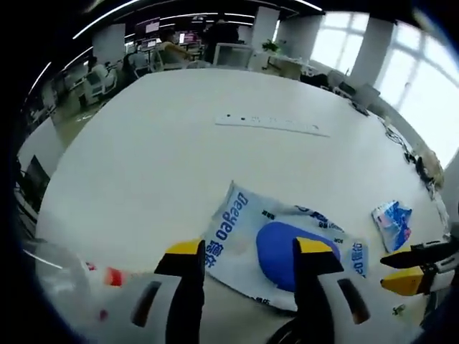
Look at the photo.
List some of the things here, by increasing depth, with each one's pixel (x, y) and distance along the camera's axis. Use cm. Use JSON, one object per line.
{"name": "wet wipes package", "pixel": [249, 239], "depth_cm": 15.6}
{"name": "white power strip", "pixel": [228, 119], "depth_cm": 31.7}
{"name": "office chair", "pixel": [234, 56], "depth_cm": 130.2}
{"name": "office chair", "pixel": [161, 60], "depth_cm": 149.0}

